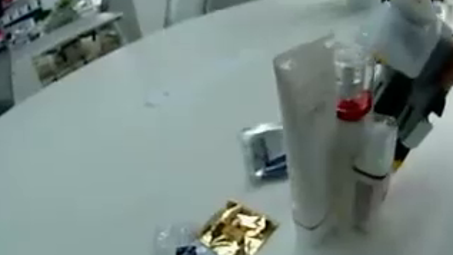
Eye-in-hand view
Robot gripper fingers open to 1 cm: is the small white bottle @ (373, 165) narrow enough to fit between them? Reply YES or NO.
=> NO.
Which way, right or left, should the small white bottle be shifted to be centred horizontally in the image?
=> Left.
